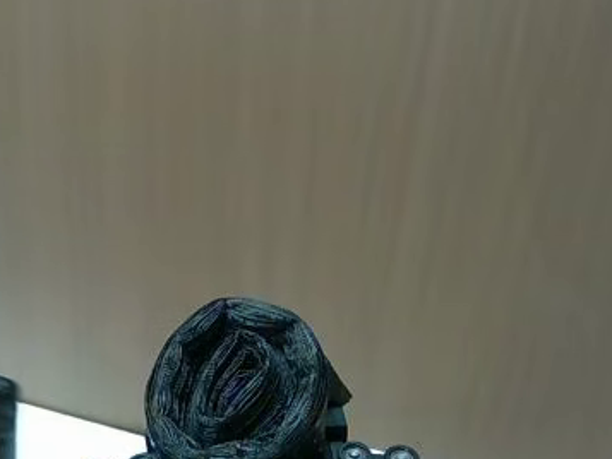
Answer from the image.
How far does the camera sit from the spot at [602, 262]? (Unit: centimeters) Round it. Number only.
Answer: 43
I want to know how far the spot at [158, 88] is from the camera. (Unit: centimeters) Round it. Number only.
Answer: 44
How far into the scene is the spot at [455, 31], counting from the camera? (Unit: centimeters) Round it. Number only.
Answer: 40
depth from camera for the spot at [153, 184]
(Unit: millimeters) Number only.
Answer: 471
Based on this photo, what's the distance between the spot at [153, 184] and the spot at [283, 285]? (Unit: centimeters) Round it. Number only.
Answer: 12
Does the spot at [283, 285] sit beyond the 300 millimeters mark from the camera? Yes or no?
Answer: yes
